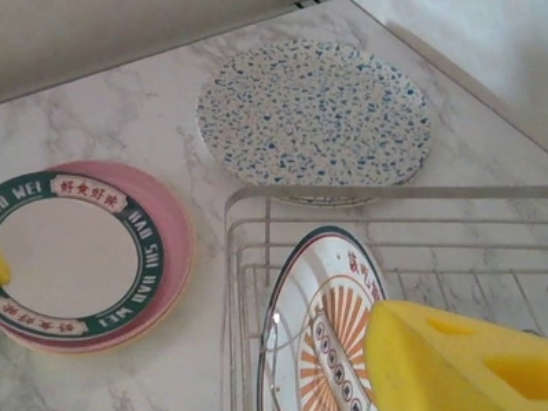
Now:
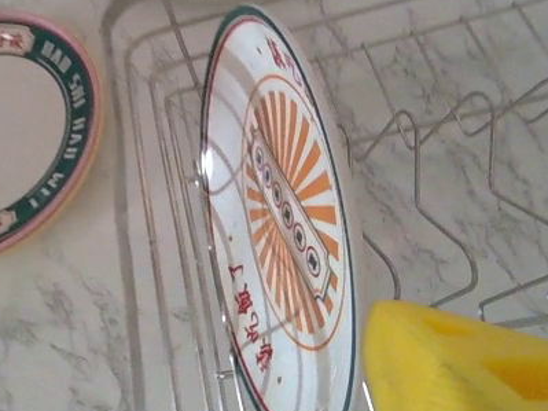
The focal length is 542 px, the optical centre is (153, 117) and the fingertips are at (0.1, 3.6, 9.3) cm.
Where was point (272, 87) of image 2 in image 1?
[343, 283]
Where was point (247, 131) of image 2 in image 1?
[312, 309]
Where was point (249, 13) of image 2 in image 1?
[339, 232]
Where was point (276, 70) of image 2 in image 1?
[349, 273]
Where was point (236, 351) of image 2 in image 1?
out of view
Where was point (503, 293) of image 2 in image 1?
out of view
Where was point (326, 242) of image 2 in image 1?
[370, 395]
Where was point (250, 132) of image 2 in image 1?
[314, 310]
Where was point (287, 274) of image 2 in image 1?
out of view
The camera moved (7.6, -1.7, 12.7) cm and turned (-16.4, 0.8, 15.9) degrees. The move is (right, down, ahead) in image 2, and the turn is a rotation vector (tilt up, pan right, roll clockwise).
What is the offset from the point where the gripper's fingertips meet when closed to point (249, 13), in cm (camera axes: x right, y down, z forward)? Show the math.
Same point in image 1: (339, 232)
Lens distortion: small
With the camera's turn undone = (339, 232) rotated by (16.4, -0.8, -15.9) degrees = (332, 23)
Parallax in x = 332 - 249 = 83 px
Pixels from centre = 332 - 153 = 179 px
Depth = (focal length * move right - pixels from centre * move ahead) / parallax = (542 * 7.6 - 179 * 12.7) / 83 = (4119.2 - 2273.3) / 83 = 1845.9 / 83 = 22.2 cm
Right of the camera = (x - centre x) * depth / focal length = (249 - 153) * 22.2 / 542 = 3.9 cm
Down from the camera = (y - centre y) * depth / focal length = (13 - 117) * 22.2 / 542 = -4.3 cm
Offset = (right, down, depth) - fingertips = (3.9, -4.3, 22.2) - (0.1, 3.6, 9.3) = (3.8, -7.9, 12.9) cm
Would closing now pinch that exact spot? no
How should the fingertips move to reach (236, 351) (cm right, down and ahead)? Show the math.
Same point in image 1: out of view, so can't triangulate
Depth ~ 26.8 cm
Right of the camera = (x - centre x) * depth / focal length = (236 - 153) * 26.8 / 542 = 4.1 cm
Down from the camera = (y - centre y) * depth / focal length = (351 - 117) * 26.8 / 542 = 11.6 cm
Offset = (right, down, depth) - fingertips = (4.1, 11.6, 26.8) - (0.1, 3.6, 9.3) = (4.0, 8.0, 17.5) cm
Would closing now pinch that exact spot? no
